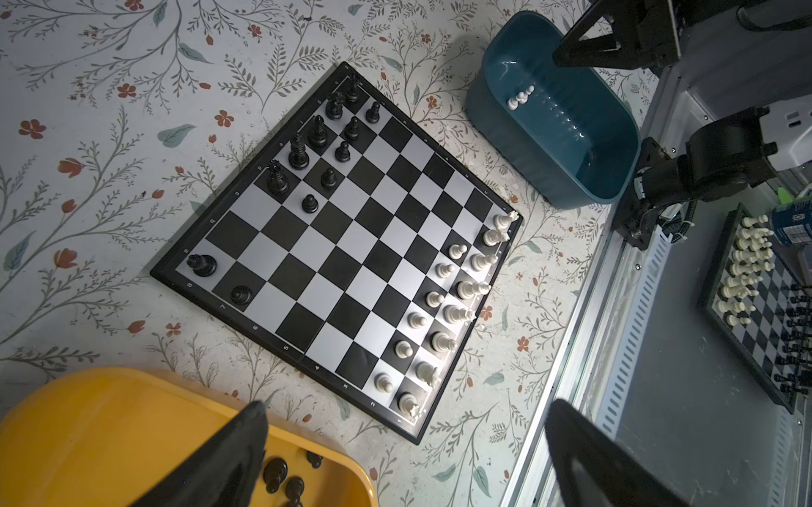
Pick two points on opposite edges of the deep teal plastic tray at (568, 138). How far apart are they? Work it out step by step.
Actual size: about 17.2 cm
Edge pixels: (509, 161), (598, 76)
Apparent size = sqrt((598 - 509)^2 + (161 - 76)^2) = 123 px
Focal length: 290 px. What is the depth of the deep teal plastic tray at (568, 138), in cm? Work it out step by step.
Distance = focal length * actual size / apparent size = 290 * 17.2 / 123 = 40.6 cm
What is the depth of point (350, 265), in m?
0.29
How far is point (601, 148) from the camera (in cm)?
44.4
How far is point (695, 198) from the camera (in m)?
0.41
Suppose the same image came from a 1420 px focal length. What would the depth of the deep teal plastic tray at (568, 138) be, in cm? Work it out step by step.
Distance = focal length * actual size / apparent size = 1420 * 17.2 / 123 = 198.6 cm
